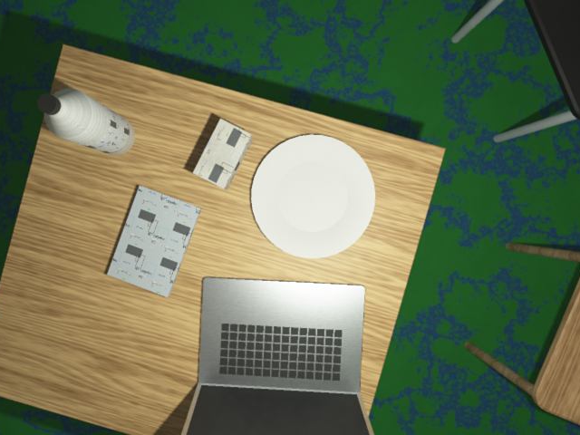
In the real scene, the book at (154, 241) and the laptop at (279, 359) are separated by 37.5 cm, point to point.
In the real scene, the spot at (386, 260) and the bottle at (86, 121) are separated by 66.8 cm, point to point.
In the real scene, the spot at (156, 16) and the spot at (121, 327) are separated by 115.0 cm, point to point.
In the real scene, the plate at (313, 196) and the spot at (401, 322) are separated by 85.3 cm, point to point.
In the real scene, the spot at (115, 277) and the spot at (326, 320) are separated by 47.0 cm, point to point.
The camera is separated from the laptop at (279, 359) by 101.4 cm.
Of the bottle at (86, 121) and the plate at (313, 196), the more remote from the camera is the plate.
